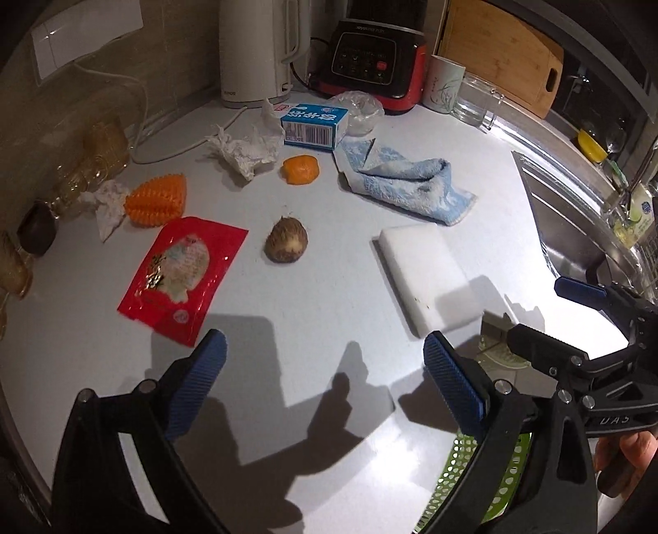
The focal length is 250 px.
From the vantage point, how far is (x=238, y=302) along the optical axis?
0.629 feet

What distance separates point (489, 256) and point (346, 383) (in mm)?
203

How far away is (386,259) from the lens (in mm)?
214

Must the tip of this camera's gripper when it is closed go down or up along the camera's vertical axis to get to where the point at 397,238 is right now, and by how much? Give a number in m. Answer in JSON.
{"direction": "up", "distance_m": 0.060}

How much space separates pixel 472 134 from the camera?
0.430 meters

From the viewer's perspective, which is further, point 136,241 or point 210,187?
point 210,187

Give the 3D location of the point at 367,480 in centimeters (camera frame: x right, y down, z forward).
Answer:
(2.9, 14.3, 12.4)

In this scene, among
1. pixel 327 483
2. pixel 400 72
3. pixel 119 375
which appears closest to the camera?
pixel 327 483

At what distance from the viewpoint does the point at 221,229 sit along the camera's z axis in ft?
0.743

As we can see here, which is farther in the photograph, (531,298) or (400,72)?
(400,72)

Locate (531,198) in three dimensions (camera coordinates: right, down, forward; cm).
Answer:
(36.5, -12.2, 32.4)

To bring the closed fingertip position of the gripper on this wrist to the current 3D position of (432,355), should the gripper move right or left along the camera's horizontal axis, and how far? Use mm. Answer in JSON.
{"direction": "right", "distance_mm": 48}

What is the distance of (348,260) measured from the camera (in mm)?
221

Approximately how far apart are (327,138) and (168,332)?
282 millimetres

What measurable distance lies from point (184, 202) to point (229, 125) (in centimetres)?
20.9

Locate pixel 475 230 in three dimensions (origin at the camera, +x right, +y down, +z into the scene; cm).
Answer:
(17.6, -4.4, 25.8)

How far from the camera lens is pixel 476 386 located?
67 mm

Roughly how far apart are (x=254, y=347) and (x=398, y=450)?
12.8cm

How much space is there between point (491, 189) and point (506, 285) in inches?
7.03

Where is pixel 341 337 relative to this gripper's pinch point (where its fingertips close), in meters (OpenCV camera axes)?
(0.012, 0.017, 0.052)

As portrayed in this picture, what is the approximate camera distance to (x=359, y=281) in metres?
0.210

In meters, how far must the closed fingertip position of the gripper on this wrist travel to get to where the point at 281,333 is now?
0.061

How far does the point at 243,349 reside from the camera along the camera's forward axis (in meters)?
0.171

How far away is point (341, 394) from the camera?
0.522ft

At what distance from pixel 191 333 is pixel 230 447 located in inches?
3.58

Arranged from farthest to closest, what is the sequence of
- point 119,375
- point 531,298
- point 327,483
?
1. point 531,298
2. point 119,375
3. point 327,483

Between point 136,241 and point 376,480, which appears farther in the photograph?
point 136,241
